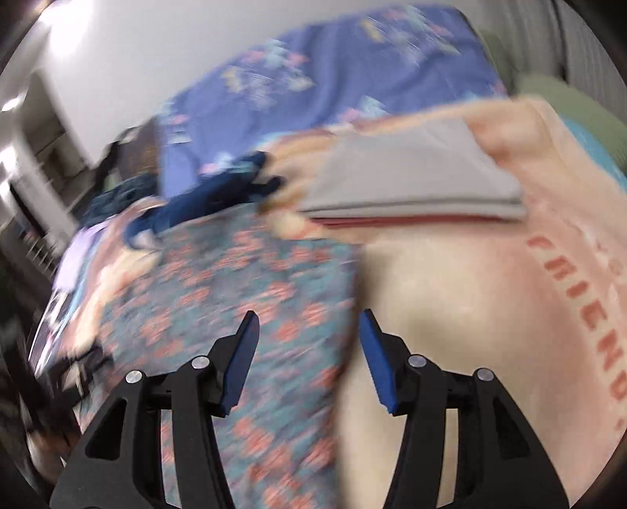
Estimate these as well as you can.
- camera depth of the cream blanket at pixel (490, 305): 0.13 m
- measured depth of the surface at (273, 198): 0.39 m
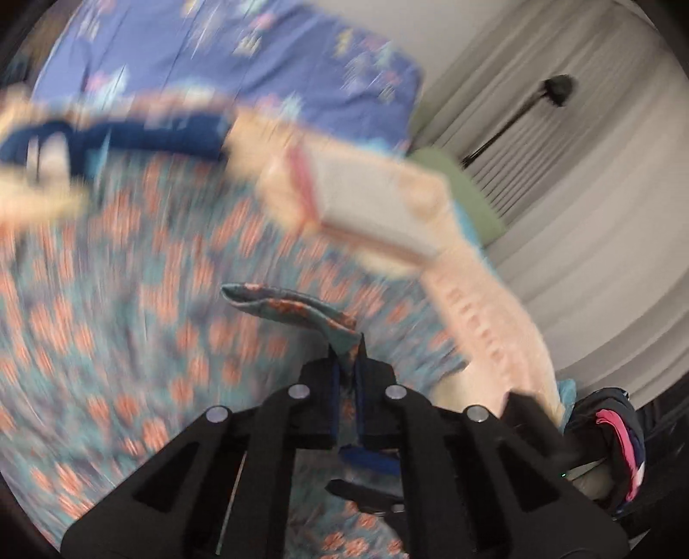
- camera depth of the surface at (228, 341): 0.19 m
- measured depth of the surface at (502, 367): 0.35 m
